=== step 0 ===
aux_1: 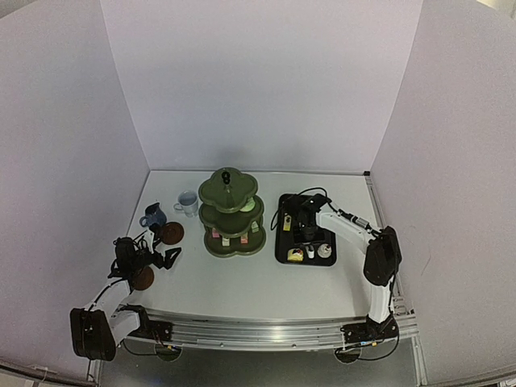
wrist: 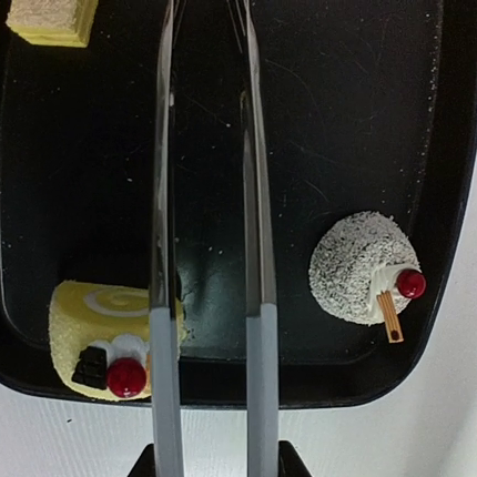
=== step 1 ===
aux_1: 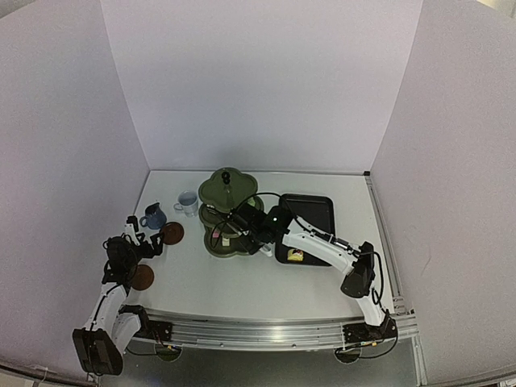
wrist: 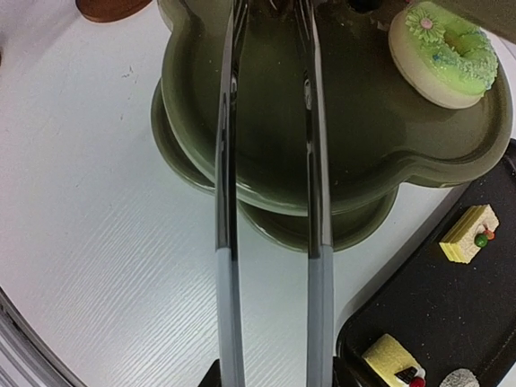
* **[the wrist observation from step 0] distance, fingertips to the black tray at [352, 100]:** 0.163 m
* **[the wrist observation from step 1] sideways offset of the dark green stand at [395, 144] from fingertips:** right by 0.062 m
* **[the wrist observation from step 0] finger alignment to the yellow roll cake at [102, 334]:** left by 0.043 m, up by 0.006 m
